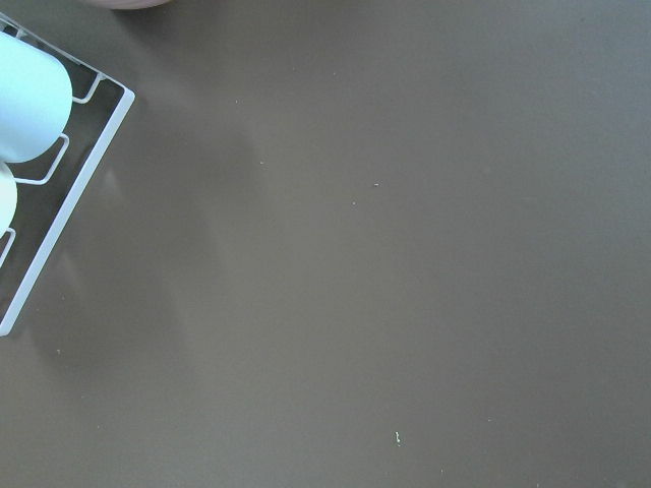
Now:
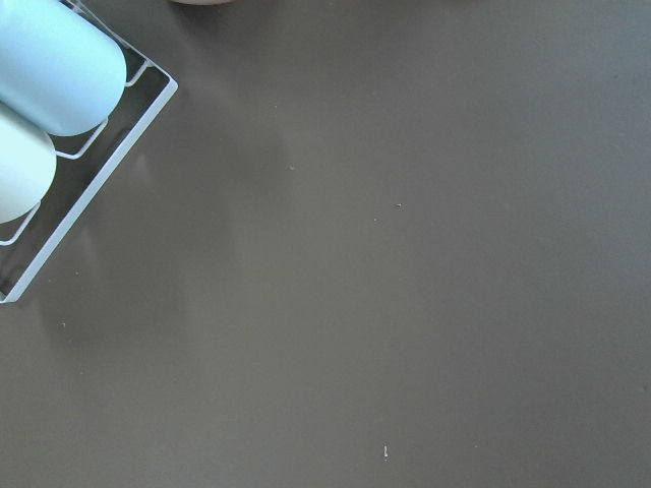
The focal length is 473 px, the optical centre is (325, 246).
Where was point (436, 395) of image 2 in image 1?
[440, 372]
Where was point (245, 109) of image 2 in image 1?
[206, 108]
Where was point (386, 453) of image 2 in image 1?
[398, 439]
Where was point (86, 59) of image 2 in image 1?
[27, 81]
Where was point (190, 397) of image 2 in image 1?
[193, 406]
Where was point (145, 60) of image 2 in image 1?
[98, 74]
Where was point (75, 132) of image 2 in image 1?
[32, 157]
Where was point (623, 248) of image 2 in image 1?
[611, 196]
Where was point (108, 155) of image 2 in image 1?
[75, 175]
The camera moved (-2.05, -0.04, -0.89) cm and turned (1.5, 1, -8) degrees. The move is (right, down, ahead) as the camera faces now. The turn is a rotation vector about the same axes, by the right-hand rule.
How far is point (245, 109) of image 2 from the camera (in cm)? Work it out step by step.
Same point in image 1: (206, 108)
Lens distortion: small
With the camera's turn undone = (206, 108) rotated by (-1.5, -1, 8) degrees = (218, 105)
Shift in x = 218 - 245 = -27 px
Pixels from centre = 218 - 325 = -107 px
Depth = (focal length * move right - pixels from centre * move ahead) / shift = (473 * (-2.05) - (-107) * (-0.89)) / (-27) = (-969.65 - 95.23) / (-27) = -1064.88 / (-27) = 39.4 cm
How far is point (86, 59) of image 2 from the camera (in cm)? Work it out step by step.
Same point in image 1: (27, 81)
Lens distortion: small
With the camera's turn undone = (27, 81) rotated by (-1.5, -1, 8) degrees = (44, 53)
Shift in x = 44 - 86 = -42 px
Pixels from centre = 44 - 325 = -281 px
Depth = (focal length * move right - pixels from centre * move ahead) / shift = (473 * (-2.05) - (-281) * (-0.89)) / (-42) = (-969.65 - 250.09) / (-42) = -1219.74 / (-42) = 29.0 cm
